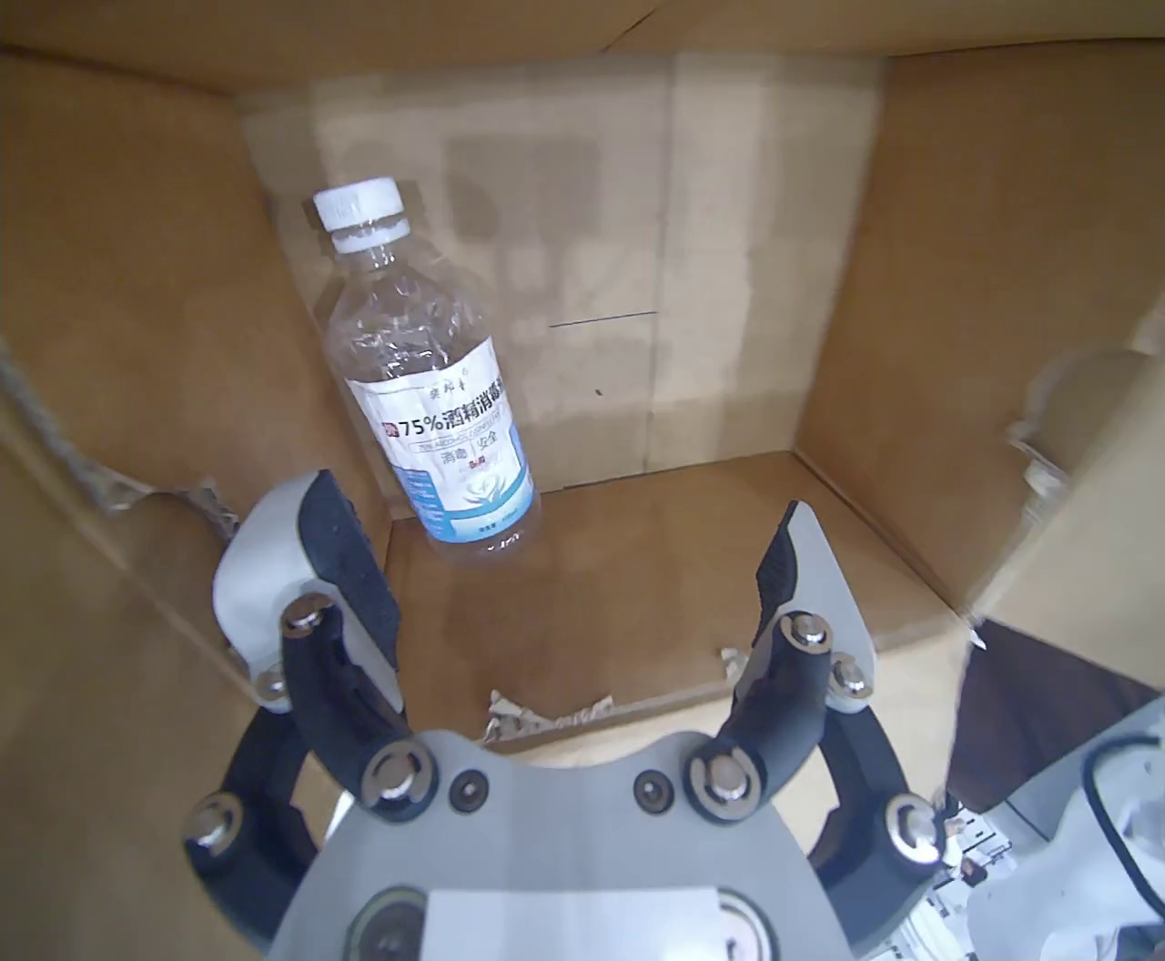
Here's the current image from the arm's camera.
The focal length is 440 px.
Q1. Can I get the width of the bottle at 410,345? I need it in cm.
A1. roughly 6.3 cm

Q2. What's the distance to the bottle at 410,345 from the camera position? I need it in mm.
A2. roughly 167 mm

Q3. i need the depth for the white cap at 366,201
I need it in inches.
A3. roughly 5.8 in

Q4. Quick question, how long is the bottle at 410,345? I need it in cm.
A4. roughly 16.9 cm

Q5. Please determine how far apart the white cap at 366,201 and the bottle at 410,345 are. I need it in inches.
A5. roughly 2.0 in

